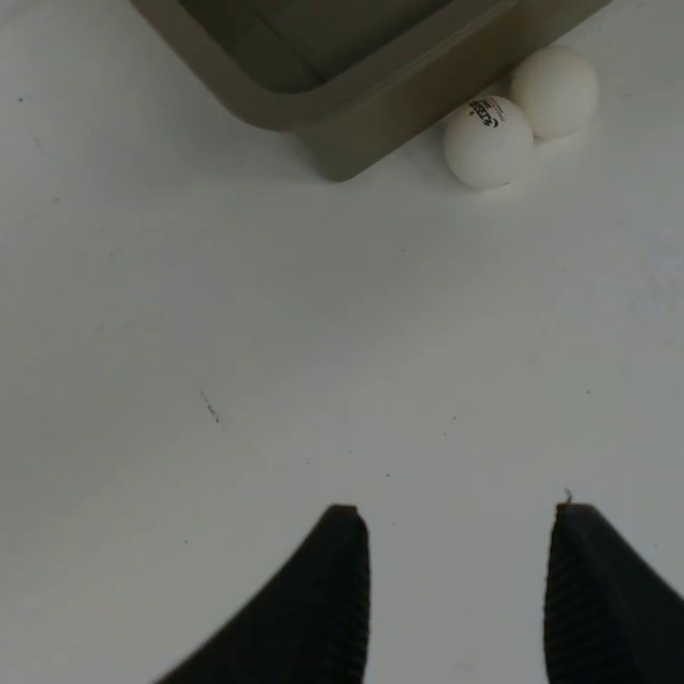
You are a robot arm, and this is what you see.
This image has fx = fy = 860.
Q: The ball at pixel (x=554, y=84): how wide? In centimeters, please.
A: approx. 3.6 centimeters
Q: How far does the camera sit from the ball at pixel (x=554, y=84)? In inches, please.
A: approx. 15.0 inches
